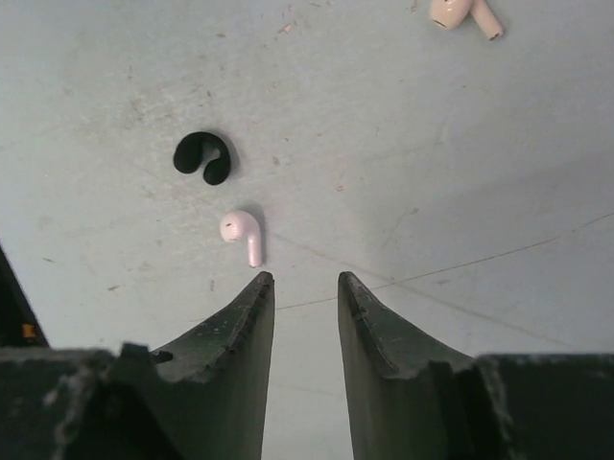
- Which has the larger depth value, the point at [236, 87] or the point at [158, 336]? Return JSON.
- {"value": "point at [158, 336]"}
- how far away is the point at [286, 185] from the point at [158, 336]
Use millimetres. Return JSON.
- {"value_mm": 117}
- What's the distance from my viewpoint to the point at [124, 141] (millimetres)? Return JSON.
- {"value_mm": 204}
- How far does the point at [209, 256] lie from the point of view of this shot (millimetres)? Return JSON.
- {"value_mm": 216}
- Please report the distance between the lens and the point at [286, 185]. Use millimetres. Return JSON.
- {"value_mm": 200}
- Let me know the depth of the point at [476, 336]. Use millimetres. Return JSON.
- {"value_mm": 211}
